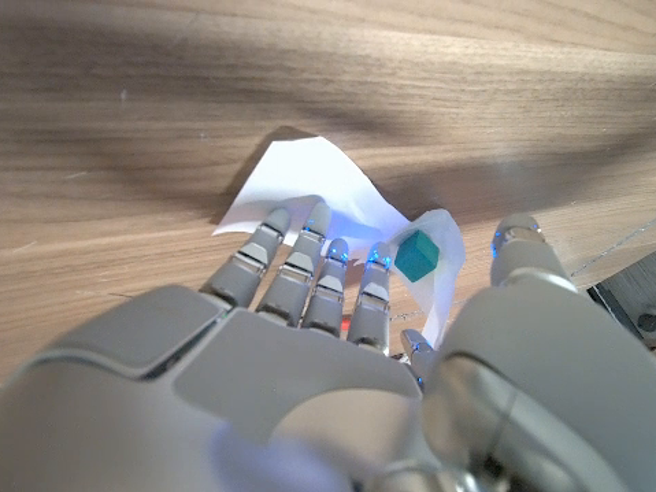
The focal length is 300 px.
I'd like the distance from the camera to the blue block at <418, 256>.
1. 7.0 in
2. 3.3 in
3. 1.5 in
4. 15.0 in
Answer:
1.
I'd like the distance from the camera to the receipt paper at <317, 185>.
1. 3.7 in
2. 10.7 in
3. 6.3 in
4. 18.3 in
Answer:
3.
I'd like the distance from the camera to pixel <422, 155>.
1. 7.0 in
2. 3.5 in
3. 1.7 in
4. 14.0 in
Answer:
1.
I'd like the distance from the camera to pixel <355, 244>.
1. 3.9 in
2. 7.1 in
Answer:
2.
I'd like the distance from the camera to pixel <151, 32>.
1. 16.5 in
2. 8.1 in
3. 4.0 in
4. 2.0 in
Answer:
3.
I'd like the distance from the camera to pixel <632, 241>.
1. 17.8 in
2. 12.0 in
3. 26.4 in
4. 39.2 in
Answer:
1.
